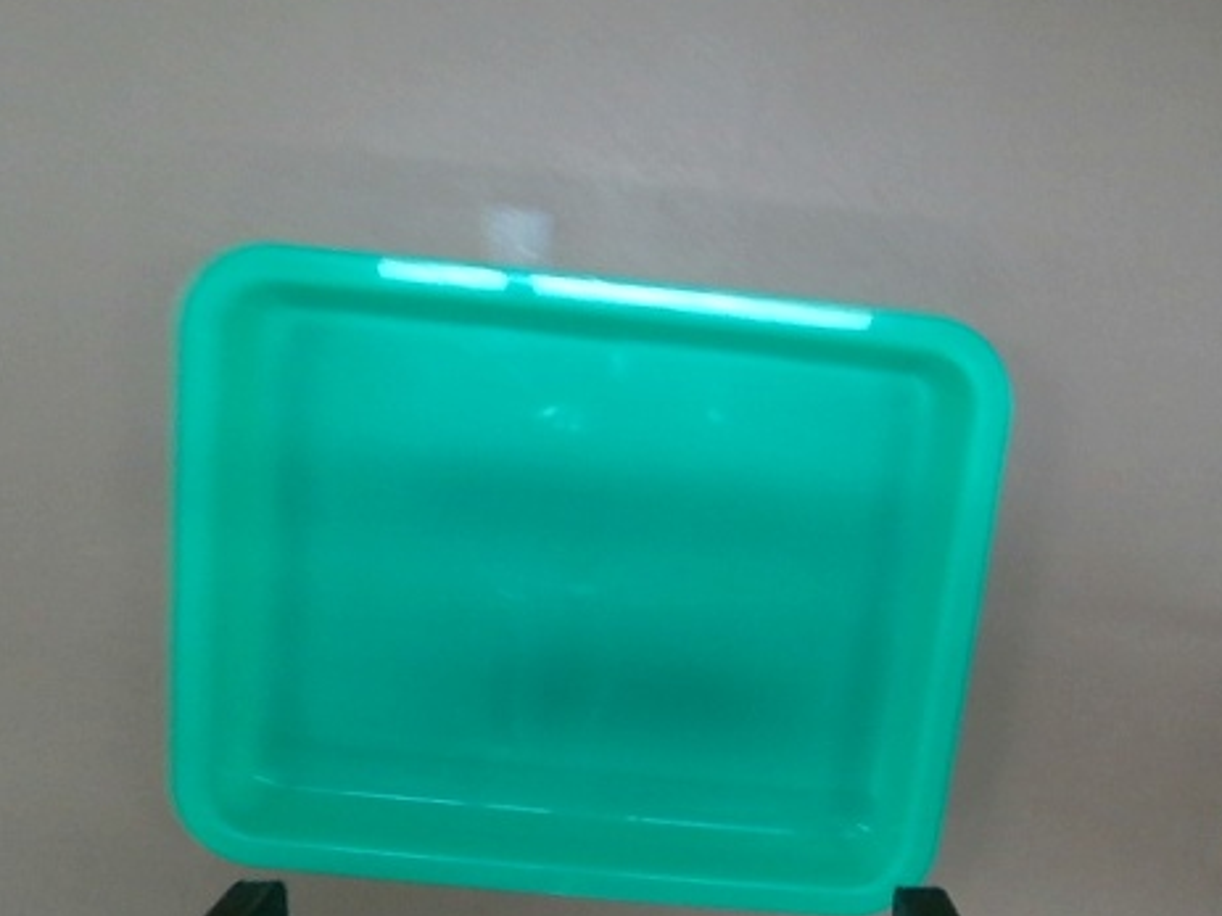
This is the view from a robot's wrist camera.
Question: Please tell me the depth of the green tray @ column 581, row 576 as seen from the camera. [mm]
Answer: ~452 mm

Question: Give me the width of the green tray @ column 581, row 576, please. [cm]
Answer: ~33.0 cm

